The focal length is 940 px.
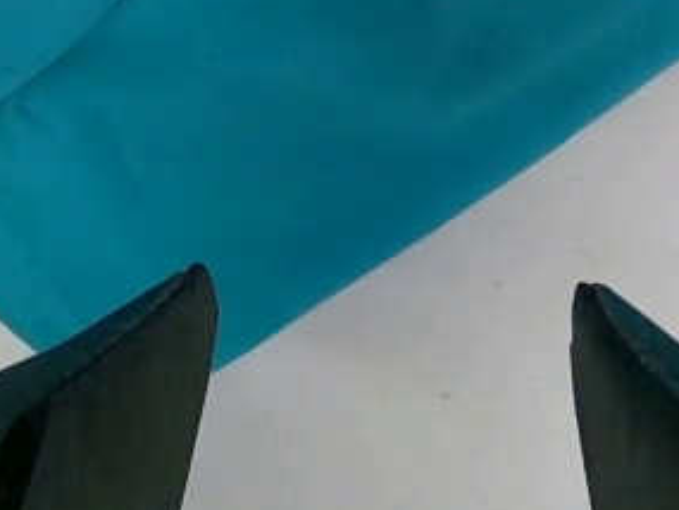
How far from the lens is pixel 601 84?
1.023ft

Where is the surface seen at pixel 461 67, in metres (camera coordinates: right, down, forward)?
(0.041, -0.062, 0.304)

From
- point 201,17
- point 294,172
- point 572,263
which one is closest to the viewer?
point 201,17

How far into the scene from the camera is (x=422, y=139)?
0.314 meters

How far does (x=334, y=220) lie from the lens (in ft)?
1.065

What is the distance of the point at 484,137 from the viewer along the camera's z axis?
31.6 cm

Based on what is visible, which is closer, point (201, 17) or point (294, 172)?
point (201, 17)

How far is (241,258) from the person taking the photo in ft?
1.072

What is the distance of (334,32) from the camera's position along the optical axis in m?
0.294

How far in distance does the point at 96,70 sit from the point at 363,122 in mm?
85

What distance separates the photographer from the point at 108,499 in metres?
0.108

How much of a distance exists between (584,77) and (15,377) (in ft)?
0.818

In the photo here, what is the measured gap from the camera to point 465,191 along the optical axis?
32.5 cm

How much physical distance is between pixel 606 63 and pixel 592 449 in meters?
0.205

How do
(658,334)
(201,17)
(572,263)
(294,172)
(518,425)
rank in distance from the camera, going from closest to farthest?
1. (658,334)
2. (201,17)
3. (294,172)
4. (572,263)
5. (518,425)

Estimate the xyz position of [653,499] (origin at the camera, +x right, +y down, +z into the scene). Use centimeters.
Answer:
(3.3, 2.6, 9.7)

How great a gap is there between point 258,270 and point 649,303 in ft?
0.499

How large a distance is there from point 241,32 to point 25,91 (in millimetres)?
68

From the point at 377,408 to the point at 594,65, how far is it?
0.153 m

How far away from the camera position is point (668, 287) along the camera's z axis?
355 mm

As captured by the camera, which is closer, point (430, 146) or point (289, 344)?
point (430, 146)

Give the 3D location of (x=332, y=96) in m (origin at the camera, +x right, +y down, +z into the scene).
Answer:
(-0.002, -0.052, 0.304)

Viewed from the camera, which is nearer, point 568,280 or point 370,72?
point 370,72
